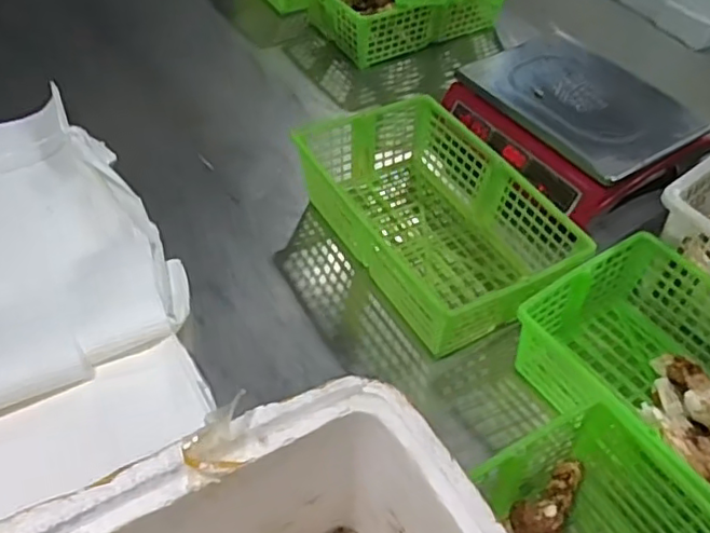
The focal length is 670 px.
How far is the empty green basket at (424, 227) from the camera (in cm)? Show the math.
Edge pixels: (341, 115), (510, 323)
True size ~ 34.0 cm
Apparent size = sqrt((510 - 341)**2 + (323 - 115)**2) = 268 px
Distance = focal length * true size / apparent size = 670 * 34.0 / 268 = 85.0 cm
